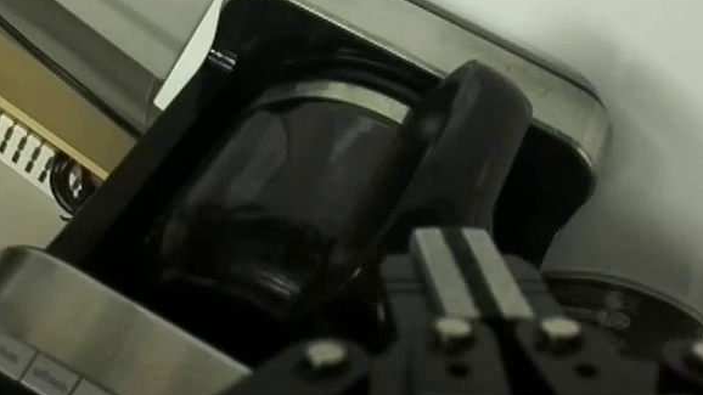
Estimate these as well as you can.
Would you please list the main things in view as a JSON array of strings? ["coffee maker", "coffee pot with a handle", "robot gripper", "pale wall or surface"]
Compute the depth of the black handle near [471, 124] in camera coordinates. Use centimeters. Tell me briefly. Roughly 34.1 cm.
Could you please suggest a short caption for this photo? Robot gripper near a coffee maker
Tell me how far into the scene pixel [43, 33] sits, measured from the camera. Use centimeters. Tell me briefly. Depth: 72.4 cm.
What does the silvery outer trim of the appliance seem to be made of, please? Brushed metal, perhaps stainless steel
